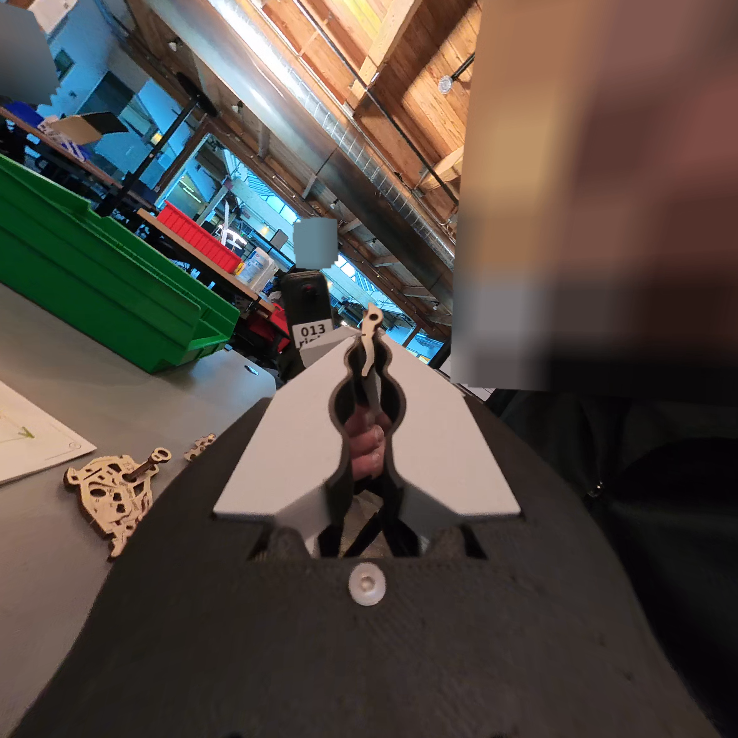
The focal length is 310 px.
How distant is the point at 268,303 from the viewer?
1735 mm

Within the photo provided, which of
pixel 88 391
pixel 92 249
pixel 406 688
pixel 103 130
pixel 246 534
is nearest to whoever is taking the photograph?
pixel 406 688

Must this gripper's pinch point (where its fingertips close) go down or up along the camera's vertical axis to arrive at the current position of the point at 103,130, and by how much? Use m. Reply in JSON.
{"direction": "up", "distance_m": 2.005}

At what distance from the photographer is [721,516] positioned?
17.9 cm

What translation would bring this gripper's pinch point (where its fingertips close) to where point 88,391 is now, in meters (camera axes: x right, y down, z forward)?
(-0.247, 0.035, 0.120)

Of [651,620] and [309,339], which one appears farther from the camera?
[309,339]

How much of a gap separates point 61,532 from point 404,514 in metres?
0.20

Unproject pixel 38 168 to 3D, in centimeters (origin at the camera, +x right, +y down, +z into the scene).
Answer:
(-344.4, -209.3, 322.7)

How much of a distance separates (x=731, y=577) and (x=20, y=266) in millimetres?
621

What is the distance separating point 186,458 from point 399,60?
415.6cm

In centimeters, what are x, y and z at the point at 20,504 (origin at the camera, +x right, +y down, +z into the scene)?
(-18.2, 7.1, 16.2)

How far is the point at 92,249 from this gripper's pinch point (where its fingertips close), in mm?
361

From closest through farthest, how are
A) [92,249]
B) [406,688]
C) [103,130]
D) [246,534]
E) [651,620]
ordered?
1. [406,688]
2. [246,534]
3. [651,620]
4. [92,249]
5. [103,130]

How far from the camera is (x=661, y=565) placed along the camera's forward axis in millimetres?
187

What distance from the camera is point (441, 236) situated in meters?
3.99

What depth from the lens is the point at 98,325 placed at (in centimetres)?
34.8

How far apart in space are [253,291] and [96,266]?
1.59 m

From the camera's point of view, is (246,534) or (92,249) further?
(92,249)

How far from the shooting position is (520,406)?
13.79 inches

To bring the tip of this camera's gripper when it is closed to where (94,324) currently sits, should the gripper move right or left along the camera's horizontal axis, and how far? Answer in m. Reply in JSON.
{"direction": "left", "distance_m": 0.309}

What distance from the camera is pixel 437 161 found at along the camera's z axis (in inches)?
150.39

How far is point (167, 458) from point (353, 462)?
0.14 meters

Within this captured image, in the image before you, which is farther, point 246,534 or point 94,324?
point 94,324

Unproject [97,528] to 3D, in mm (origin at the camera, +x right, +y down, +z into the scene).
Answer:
(-153, 90, 175)

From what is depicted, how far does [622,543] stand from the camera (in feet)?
0.69

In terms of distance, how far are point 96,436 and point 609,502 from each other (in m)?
0.39

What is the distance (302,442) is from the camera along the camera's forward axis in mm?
79
